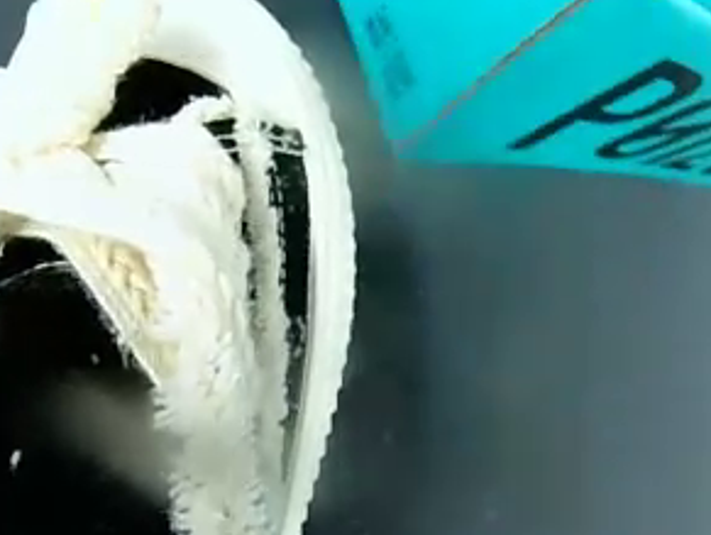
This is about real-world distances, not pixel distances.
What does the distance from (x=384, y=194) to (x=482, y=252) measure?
0.06 m

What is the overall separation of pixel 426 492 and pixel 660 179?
290 mm

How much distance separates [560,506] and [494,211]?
0.532 feet

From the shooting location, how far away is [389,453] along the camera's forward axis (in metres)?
0.22

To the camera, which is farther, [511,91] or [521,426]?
[521,426]

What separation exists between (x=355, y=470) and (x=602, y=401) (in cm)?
16.1

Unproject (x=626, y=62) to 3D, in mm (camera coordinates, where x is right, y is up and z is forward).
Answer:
(100, 77, 159)

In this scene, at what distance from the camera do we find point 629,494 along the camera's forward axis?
10.79 inches

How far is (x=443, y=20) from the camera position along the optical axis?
0.18 metres

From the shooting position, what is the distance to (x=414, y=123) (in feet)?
0.72

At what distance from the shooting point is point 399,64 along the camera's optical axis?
21.8 cm

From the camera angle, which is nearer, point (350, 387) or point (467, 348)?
point (350, 387)

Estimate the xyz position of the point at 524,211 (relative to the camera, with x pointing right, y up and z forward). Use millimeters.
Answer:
(93, 33, 273)

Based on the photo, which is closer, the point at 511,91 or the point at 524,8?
the point at 524,8

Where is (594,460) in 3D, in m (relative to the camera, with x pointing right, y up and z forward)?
(0.145, -0.102, 0.264)

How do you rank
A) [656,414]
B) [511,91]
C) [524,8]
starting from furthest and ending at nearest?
[656,414]
[511,91]
[524,8]

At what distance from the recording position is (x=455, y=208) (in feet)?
0.83

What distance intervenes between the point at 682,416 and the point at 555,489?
14.2 cm

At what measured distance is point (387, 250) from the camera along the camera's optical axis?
235 mm

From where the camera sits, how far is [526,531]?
238 millimetres

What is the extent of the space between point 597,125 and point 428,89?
8.6 centimetres

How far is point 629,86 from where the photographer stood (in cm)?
17.8

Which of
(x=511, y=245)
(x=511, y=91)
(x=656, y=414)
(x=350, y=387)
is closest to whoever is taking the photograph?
(x=511, y=91)
